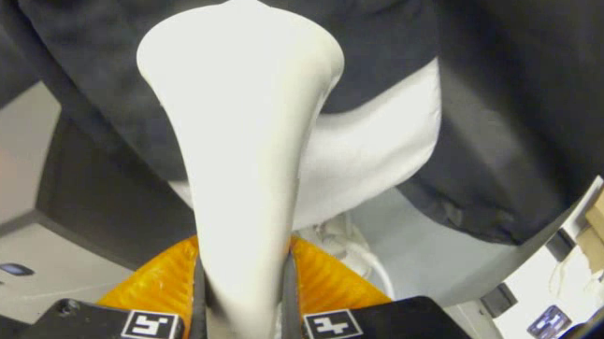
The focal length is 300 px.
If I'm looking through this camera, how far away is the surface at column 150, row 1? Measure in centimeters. I'd estimate 15.9 centimeters.
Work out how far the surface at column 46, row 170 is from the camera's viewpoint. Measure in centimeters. The camera is 19.6 centimeters from the surface at column 46, row 170.
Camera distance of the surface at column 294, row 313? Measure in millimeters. It's 86 millimeters away.
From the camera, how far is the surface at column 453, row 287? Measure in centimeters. 88.0 centimeters, roughly.
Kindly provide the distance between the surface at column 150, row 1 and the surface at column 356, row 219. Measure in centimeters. Roughly 110.1 centimeters in a straight line.
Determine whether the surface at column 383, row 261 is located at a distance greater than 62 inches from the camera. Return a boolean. False
